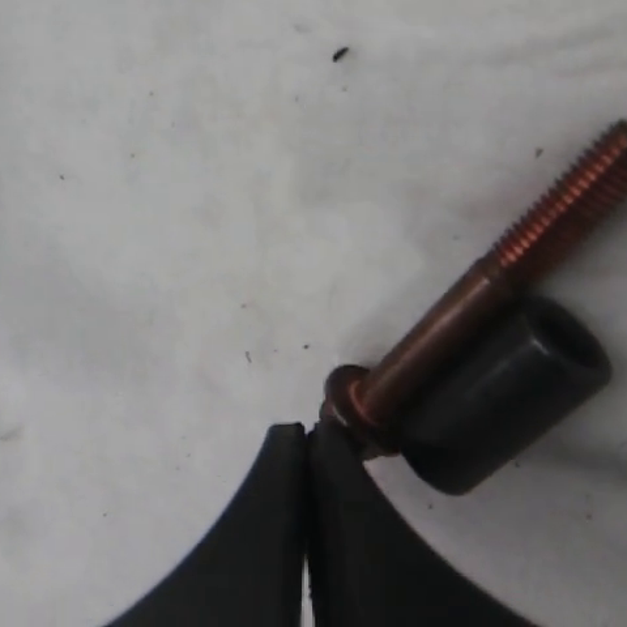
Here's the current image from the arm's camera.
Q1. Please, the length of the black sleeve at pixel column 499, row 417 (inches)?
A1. around 1.5 in

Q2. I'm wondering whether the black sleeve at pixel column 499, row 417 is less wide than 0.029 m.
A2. yes

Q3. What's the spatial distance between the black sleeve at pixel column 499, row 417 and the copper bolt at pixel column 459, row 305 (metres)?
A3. around 0.019 m

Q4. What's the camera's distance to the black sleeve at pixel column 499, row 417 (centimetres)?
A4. around 10.3 cm

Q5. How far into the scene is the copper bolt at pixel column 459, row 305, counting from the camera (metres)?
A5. around 0.106 m

